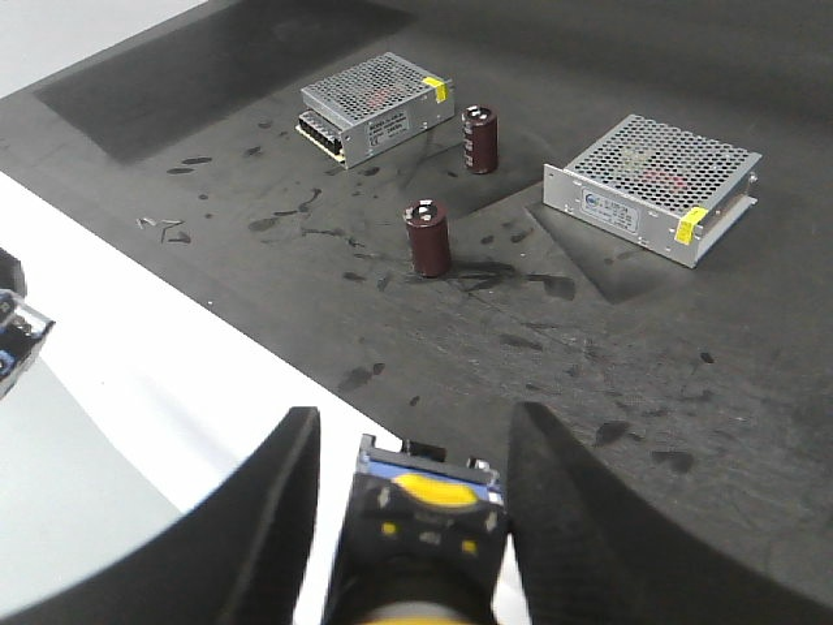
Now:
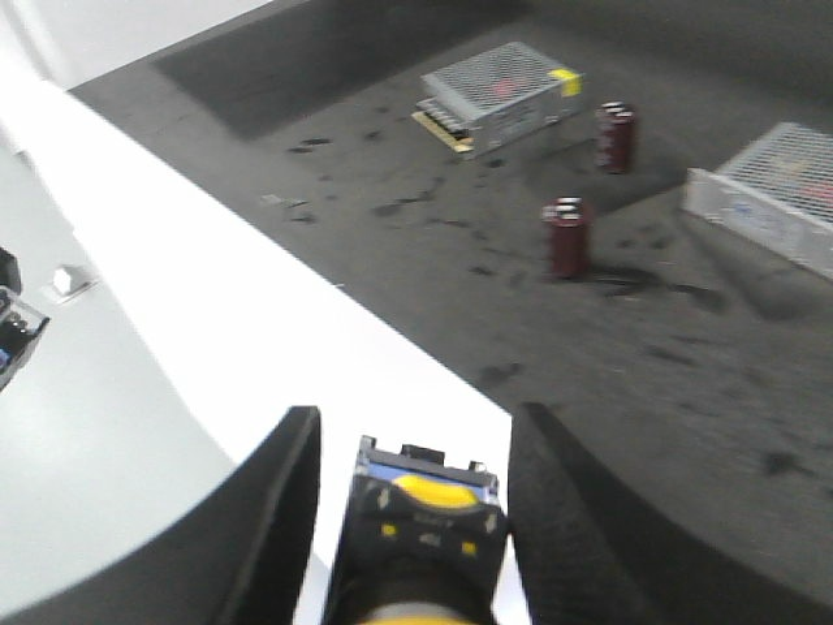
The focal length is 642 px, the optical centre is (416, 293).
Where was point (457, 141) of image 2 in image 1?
[335, 152]
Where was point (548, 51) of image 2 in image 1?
[423, 59]
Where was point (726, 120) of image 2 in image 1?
[586, 116]
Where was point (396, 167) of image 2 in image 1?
[274, 181]
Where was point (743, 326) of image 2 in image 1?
[589, 308]
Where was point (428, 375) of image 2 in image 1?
[288, 382]
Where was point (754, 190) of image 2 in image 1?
[598, 181]
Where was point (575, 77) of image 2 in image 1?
[442, 84]
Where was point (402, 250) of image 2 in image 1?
[276, 262]
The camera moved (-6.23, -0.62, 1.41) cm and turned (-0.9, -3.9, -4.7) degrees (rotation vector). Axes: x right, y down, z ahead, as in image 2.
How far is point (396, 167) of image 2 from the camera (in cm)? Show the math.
Match in image 1: (274, 181)
Lens distortion: small
Without the rotation = (274, 181) rotated by (0.9, 3.9, 4.7) degrees = (329, 163)
Shift in x = 329 - 396 = -67 px
Pixels from centre = 329 - 416 = -87 px
Depth = (focal length · move right - pixels from centre · move ahead) / shift = (642 · (-6.23) - (-87) · 1.41) / (-67) = (-3999.66 - (-122.67)) / (-67) = -3876.99 / (-67) = 57.9 cm
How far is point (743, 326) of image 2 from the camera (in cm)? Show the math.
Match in image 1: (589, 308)
Lens distortion: small
Without the rotation = (589, 308) rotated by (0.9, 3.9, 4.7) degrees = (635, 314)
Shift in x = 635 - 743 = -108 px
Pixels from centre = 635 - 416 = 219 px
Depth = (focal length · move right - pixels from centre · move ahead) / shift = (642 · (-6.23) - 219 · 1.41) / (-108) = (-3999.66 - 308.79) / (-108) = -4308.45 / (-108) = 39.9 cm
